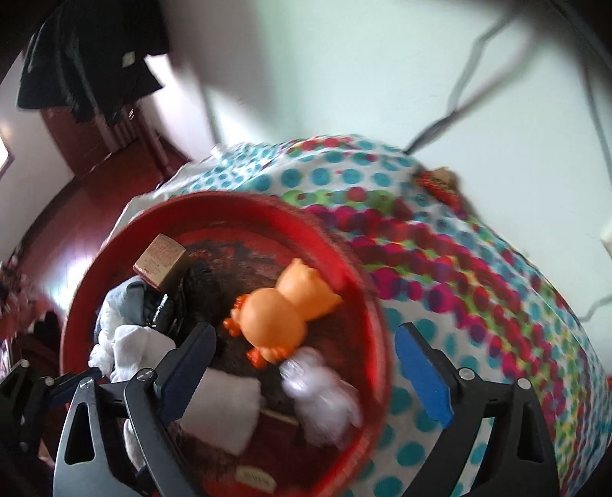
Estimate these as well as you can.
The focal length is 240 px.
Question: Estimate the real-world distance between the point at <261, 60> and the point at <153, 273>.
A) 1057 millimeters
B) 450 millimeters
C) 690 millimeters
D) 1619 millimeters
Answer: B)

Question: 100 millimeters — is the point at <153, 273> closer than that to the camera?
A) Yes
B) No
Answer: B)

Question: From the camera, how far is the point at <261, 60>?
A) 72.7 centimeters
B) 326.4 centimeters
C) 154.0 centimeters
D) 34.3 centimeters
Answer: D)

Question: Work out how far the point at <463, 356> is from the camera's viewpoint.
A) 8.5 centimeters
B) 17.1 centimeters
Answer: B)

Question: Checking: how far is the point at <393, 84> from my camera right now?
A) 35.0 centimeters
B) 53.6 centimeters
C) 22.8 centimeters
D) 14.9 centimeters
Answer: C)

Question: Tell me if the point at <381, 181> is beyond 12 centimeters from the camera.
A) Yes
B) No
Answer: A)

